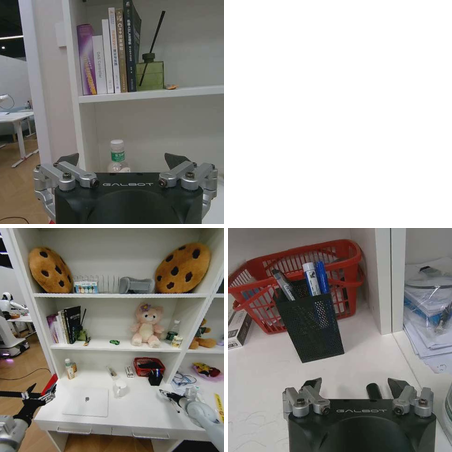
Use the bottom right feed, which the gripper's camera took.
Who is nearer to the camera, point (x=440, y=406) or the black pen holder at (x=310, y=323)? Point (x=440, y=406).
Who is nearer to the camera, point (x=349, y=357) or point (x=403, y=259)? Point (x=403, y=259).
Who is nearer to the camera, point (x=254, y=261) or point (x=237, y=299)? Point (x=237, y=299).
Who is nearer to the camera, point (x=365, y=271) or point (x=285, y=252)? Point (x=365, y=271).
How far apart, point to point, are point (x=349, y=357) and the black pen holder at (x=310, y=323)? 3.3 in
